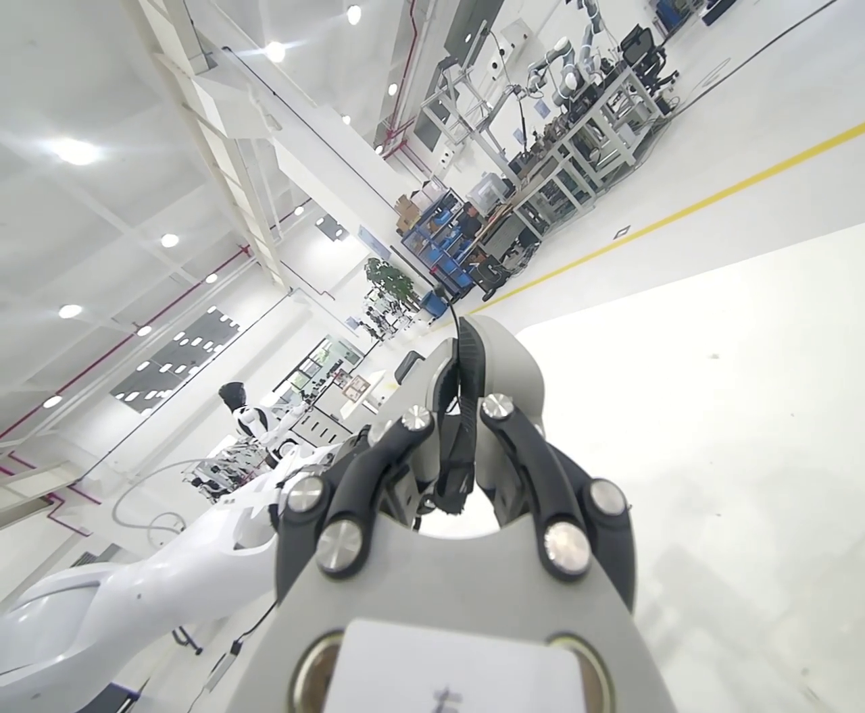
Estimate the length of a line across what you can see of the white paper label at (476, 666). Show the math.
Physical span ≈ 3.5 cm
Opposite edges: (336, 666), (578, 666)
Apparent span = 578 - 336 = 242 px
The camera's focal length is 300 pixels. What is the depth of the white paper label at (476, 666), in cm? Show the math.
Distance = focal length · physical span / apparent span = 300 · 3.5 / 242 = 4.3 cm
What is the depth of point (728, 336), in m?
0.362
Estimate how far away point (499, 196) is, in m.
4.295
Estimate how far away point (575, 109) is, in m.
3.498
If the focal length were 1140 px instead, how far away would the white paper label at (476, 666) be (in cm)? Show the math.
Distance = focal length · physical span / apparent span = 1140 · 3.5 / 242 = 16.5 cm
